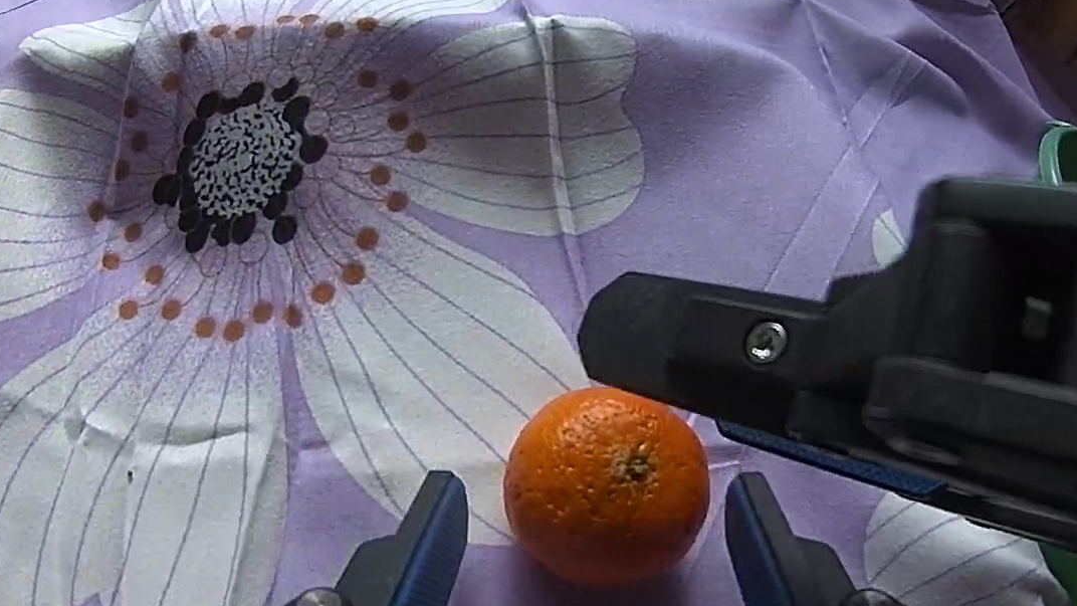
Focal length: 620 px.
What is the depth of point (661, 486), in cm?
11.3
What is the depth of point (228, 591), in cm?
10.4
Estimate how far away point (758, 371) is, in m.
0.072
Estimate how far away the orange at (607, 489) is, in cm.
12.2
